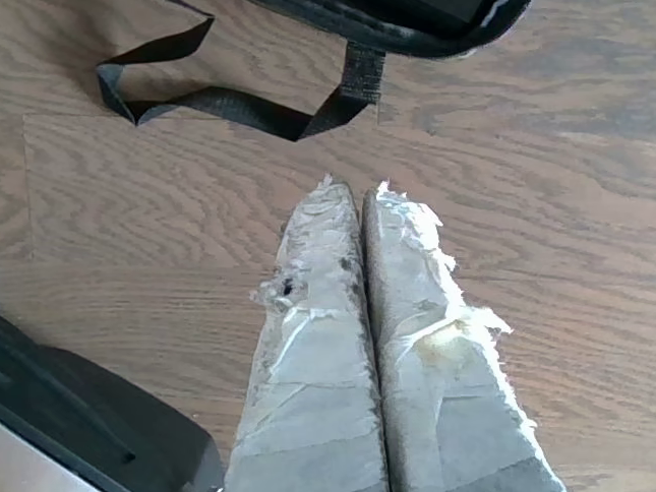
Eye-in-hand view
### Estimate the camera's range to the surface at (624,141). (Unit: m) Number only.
0.551

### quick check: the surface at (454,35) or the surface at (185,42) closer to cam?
surface at (454,35)

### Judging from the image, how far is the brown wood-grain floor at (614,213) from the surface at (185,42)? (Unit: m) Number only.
0.382

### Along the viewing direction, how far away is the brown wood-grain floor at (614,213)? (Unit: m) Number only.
0.565

